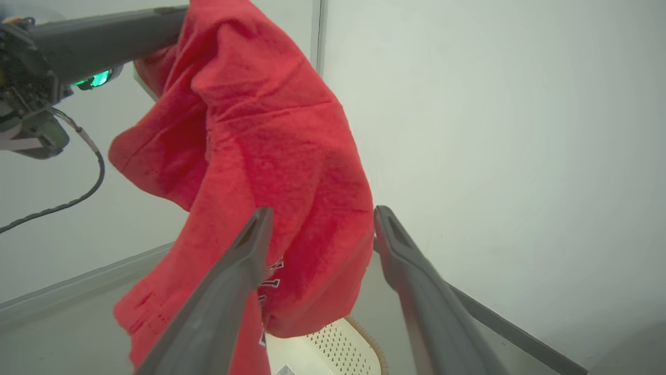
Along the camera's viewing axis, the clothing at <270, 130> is 121mm out.
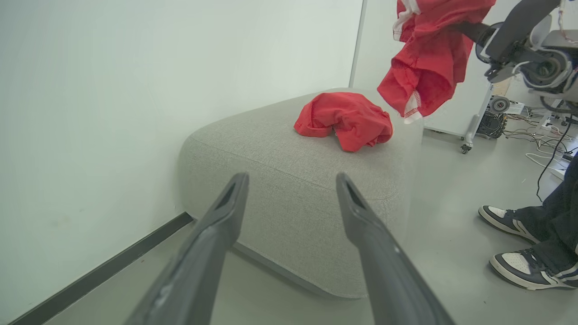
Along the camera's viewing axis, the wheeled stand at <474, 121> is 1443mm out.
